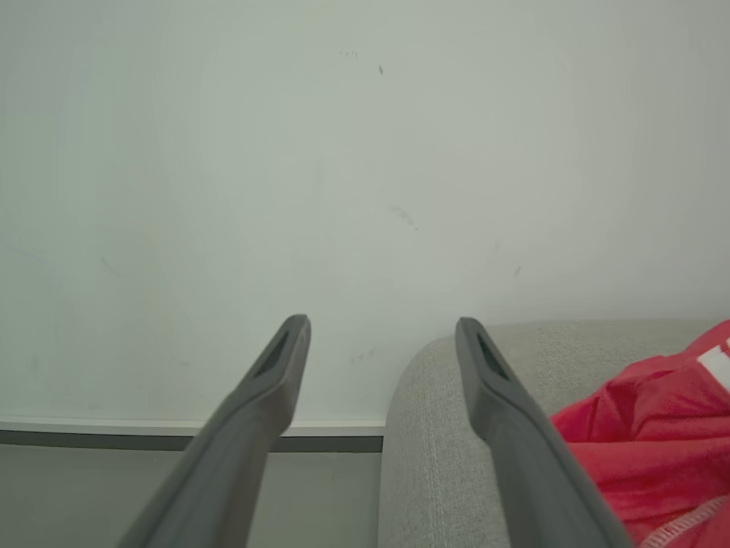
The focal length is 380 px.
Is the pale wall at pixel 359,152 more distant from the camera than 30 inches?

no

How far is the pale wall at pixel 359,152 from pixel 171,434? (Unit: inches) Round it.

23 inches

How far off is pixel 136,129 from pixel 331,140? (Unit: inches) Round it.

9 inches

